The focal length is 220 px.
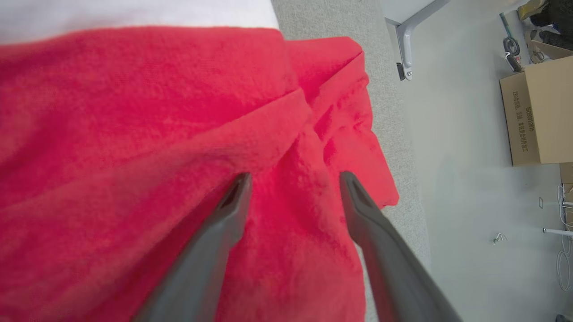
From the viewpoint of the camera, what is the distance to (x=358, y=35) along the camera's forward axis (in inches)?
8.34

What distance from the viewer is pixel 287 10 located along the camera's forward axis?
17.3 cm

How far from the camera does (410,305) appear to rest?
54 millimetres

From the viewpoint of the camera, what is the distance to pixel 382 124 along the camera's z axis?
0.692ft

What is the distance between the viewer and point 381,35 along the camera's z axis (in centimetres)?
23.2

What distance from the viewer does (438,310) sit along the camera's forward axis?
0.173 ft

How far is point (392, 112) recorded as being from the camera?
22.2 centimetres

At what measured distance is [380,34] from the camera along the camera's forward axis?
0.760ft
